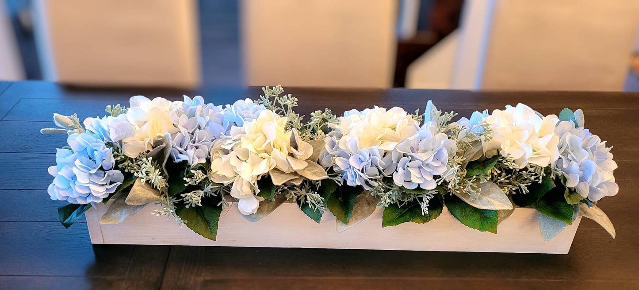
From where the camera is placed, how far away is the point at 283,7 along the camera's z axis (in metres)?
1.43

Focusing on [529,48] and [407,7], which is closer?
[529,48]

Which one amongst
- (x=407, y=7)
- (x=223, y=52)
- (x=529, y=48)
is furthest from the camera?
(x=223, y=52)

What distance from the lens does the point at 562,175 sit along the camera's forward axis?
2.04 ft

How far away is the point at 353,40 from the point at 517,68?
52 centimetres

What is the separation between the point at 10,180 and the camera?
0.79 metres

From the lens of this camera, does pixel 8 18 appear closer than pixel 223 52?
Yes

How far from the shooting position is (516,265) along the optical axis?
661 millimetres

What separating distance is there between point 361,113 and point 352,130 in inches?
2.4

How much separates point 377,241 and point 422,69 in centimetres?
196

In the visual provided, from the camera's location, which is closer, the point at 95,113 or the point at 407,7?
the point at 95,113

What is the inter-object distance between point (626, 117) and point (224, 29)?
9.97ft

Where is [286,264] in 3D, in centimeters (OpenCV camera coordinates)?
(-4, 16, 65)

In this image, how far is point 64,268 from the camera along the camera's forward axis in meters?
0.62

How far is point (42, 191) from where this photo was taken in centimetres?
76

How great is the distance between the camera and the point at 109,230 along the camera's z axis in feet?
2.13

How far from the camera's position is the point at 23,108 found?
104cm

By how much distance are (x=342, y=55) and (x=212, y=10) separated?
9.30 feet

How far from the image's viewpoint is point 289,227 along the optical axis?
65 cm

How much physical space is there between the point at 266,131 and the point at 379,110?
0.52 ft

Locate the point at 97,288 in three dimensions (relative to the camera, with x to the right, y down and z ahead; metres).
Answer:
(-0.27, 0.18, 0.60)

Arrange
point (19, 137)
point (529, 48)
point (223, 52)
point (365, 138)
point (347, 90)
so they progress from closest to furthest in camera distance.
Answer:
point (365, 138), point (19, 137), point (347, 90), point (529, 48), point (223, 52)

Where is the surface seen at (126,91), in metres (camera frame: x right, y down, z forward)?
(-0.46, -0.13, 1.17)
